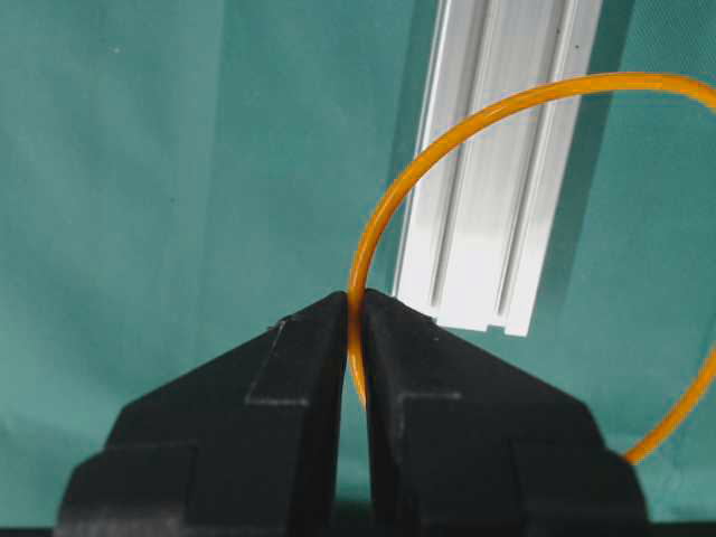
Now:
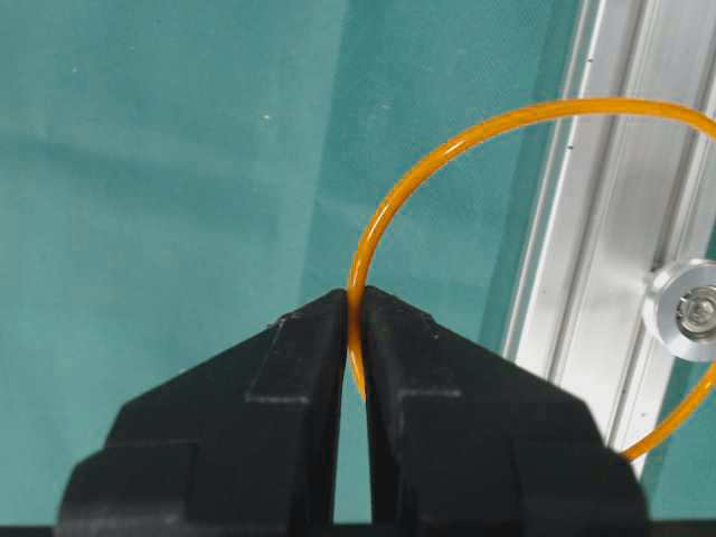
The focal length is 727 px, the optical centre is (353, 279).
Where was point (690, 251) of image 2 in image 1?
out of view
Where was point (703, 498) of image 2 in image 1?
[651, 152]
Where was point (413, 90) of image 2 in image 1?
out of view
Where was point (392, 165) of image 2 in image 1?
out of view
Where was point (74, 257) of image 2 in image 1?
out of view
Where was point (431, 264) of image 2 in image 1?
out of view
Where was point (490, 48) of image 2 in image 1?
out of view
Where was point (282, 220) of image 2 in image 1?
out of view
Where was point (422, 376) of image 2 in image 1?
on the gripper
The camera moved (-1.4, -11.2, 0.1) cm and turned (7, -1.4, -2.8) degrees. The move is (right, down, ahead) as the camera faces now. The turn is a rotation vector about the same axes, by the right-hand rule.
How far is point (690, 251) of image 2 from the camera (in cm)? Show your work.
In image 1: out of view, so can't triangulate
Depth by eye ~ 27.3 cm
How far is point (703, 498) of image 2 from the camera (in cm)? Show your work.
In image 1: (651, 152)
Lens distortion: small
Without the rotation = (651, 152) rotated by (-7, 1.4, 2.8) degrees = (672, 256)
Disparity in y = 256 - 498 = -242 px
Pixels from centre = 256 - 279 = -23 px
Depth = (focal length * move down - pixels from centre * move ahead) / disparity = (727 * (-11.2) - (-23) * 0.1) / (-242) = (-8142.4 - (-2.3)) / (-242) = -8140.1 / (-242) = 33.6 cm
